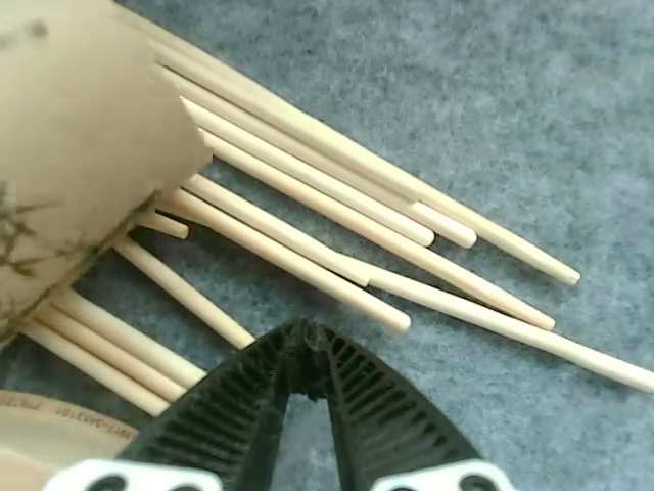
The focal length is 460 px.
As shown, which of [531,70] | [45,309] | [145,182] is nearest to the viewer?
[145,182]

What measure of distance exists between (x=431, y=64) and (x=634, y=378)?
0.111 metres

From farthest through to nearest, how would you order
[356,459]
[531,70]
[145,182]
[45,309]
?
1. [531,70]
2. [45,309]
3. [145,182]
4. [356,459]

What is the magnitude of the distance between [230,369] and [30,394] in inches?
2.68

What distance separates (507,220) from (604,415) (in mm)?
62

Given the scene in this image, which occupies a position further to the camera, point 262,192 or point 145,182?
point 262,192

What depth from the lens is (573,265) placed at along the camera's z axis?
0.140 m

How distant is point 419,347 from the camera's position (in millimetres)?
136

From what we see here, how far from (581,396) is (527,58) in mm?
105

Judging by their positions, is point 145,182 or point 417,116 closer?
point 145,182

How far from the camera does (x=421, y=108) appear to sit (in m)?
0.147

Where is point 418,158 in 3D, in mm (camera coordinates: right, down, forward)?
(25, -27, 144)

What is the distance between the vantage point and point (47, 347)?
0.128 meters

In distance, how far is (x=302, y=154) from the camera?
13.9 cm

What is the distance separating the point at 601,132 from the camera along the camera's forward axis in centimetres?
14.6

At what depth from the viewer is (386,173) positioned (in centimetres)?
13.5

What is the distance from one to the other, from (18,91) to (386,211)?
91 mm

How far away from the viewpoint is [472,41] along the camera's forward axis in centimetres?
15.0

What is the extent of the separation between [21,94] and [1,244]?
1.07 inches

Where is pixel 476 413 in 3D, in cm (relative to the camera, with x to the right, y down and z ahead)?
(4.0, 4.8, 13.3)

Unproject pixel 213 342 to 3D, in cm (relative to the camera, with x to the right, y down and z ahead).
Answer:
(-3.7, 2.8, 13.6)

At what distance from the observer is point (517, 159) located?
0.145m

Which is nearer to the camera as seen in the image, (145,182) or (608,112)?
(145,182)
